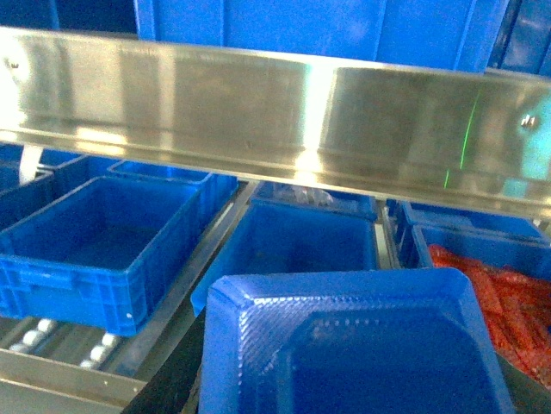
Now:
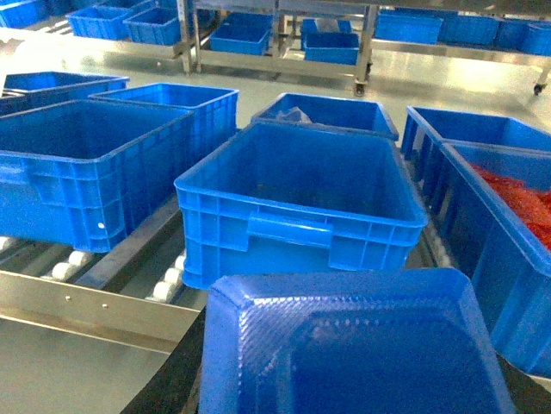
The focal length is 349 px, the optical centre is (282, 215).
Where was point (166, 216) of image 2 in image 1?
[180, 295]
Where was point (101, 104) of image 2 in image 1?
[119, 180]
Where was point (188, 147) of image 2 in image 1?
[195, 218]
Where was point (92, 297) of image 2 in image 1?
[126, 382]
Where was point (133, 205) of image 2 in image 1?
[153, 292]
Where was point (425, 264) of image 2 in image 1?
hidden
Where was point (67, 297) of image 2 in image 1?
[106, 382]
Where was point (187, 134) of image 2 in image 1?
[195, 208]
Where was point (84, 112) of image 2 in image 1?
[104, 187]
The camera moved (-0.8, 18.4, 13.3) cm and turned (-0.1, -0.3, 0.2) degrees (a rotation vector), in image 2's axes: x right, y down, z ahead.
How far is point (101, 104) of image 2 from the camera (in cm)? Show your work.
In image 1: (119, 180)
Lens distortion: small
Without the rotation = (119, 180) rotated by (0.1, 0.3, -0.2) degrees = (121, 180)
Shift in y = 180 - 104 = 76 px
Pixels from centre = 180 - 215 = -35 px
Depth = (focal length × move down - pixels from centre × move ahead) / shift = (349 × 18.4 - (-35) × 13.3) / 76 = (6421.6 - (-465.5)) / 76 = 6887.1 / 76 = 90.6 cm
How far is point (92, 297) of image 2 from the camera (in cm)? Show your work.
In image 1: (126, 382)
Lens distortion: small
Without the rotation = (126, 382) rotated by (0.1, 0.3, -0.2) degrees = (129, 381)
Shift in y = 381 - 297 = 84 px
Pixels from centre = 381 - 215 = 166 px
Depth = (focal length × move down - pixels from centre × move ahead) / shift = (349 × 18.4 - 166 × 13.3) / 84 = (6421.6 - 2207.8) / 84 = 4213.8 / 84 = 50.2 cm
